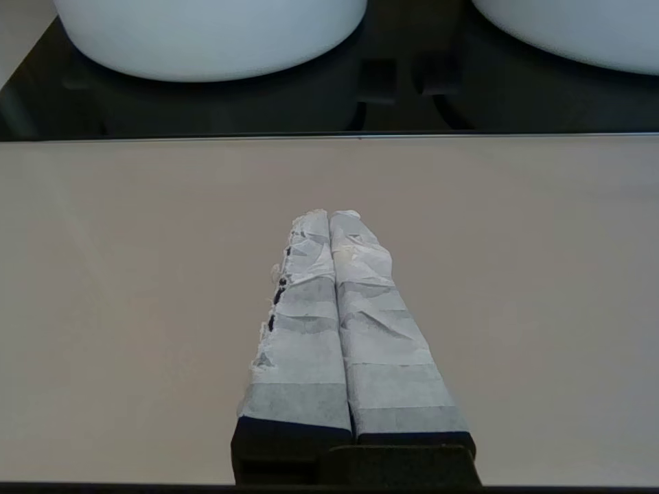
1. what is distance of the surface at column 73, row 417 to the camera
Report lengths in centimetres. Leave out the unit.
21.6
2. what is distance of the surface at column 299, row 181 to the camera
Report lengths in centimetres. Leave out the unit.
32.9
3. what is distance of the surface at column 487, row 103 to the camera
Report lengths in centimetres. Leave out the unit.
39.5
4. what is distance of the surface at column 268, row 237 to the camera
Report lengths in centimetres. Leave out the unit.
29.5
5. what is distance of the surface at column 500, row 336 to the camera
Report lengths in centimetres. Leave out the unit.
25.7
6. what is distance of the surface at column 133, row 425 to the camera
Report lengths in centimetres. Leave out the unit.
21.5
